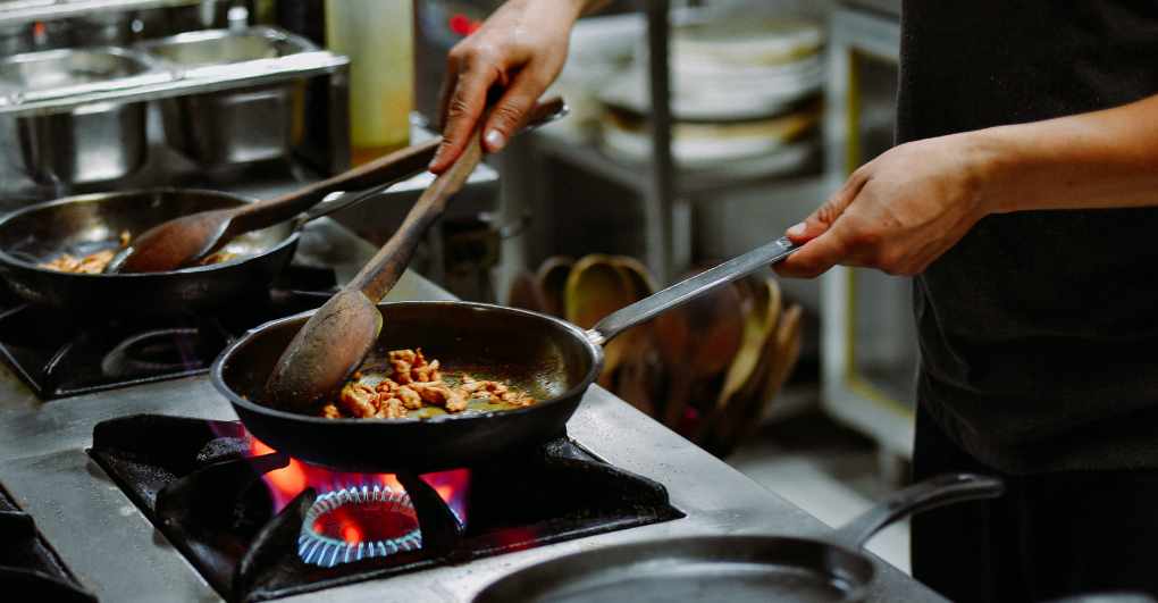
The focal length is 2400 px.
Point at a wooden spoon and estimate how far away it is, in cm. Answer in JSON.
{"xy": [273, 212], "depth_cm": 200.8}
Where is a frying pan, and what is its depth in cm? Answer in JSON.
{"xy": [458, 350], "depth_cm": 182.1}
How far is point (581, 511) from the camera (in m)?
1.670
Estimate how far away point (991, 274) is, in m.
1.955
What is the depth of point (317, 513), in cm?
166.0
